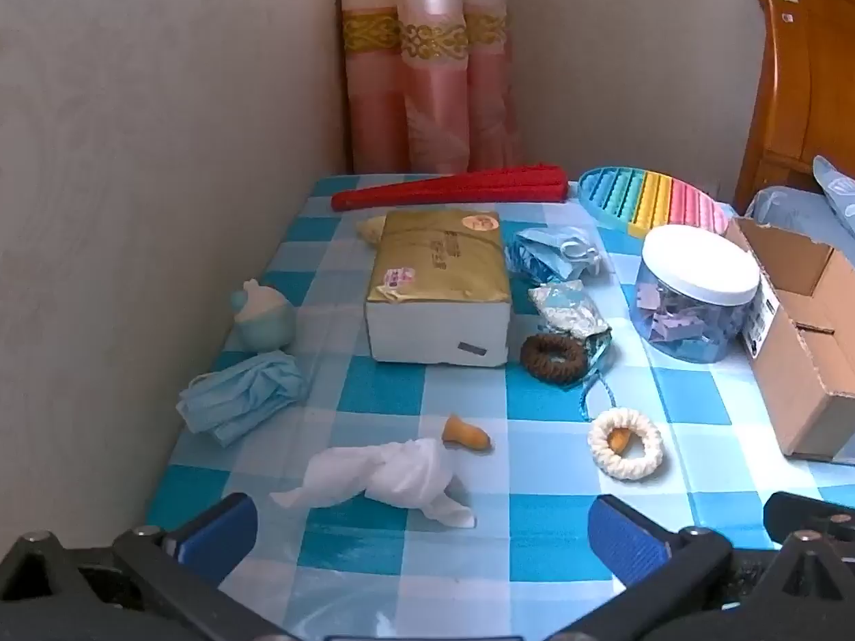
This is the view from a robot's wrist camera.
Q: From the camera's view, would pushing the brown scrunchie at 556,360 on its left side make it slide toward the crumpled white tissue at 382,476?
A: no
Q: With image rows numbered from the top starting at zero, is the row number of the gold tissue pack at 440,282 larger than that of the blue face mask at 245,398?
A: no
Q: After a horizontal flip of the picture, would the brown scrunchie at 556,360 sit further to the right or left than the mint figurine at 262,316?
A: left
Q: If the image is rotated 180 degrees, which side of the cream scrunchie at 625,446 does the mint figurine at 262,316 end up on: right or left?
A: right
